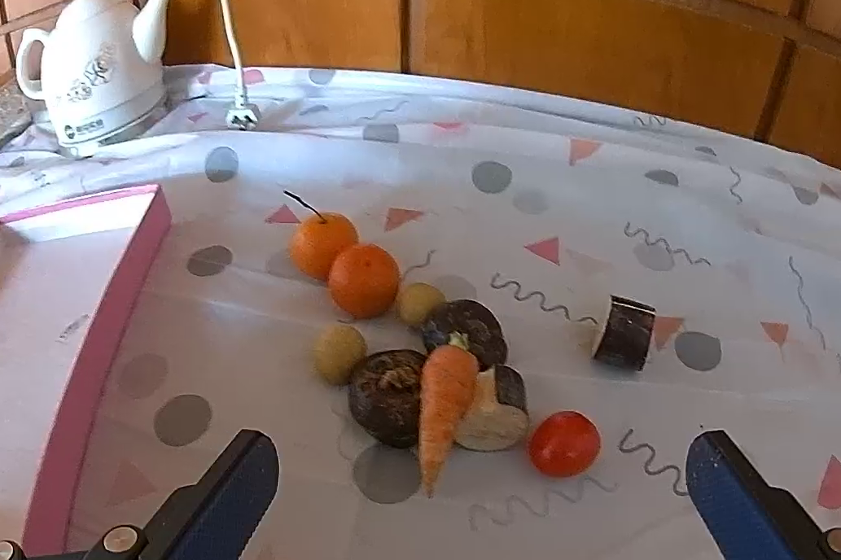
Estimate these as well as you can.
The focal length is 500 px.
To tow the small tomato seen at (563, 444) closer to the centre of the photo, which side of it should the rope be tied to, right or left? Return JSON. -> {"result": "left"}
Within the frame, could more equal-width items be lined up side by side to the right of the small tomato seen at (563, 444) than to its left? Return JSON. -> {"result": "no"}
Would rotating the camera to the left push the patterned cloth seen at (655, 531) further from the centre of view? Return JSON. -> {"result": "yes"}
